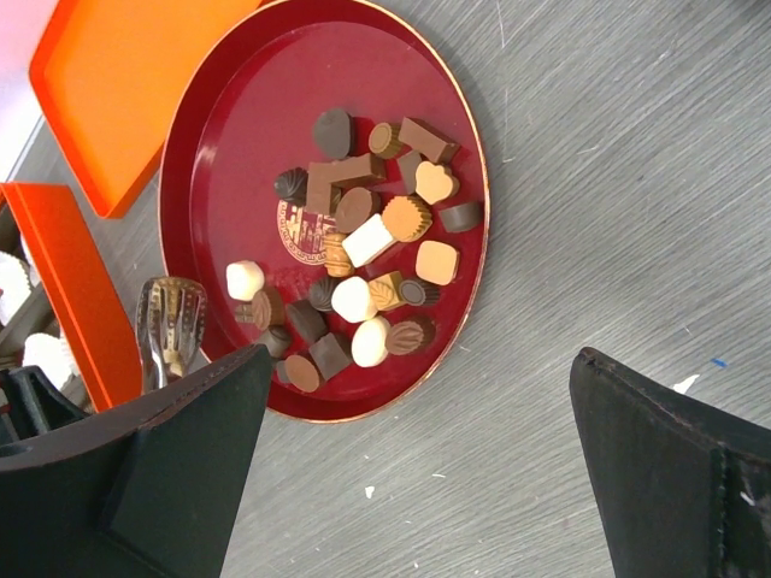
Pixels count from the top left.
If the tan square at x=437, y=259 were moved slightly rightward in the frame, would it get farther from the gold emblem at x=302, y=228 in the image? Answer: yes
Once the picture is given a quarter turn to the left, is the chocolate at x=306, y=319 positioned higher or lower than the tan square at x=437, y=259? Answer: lower
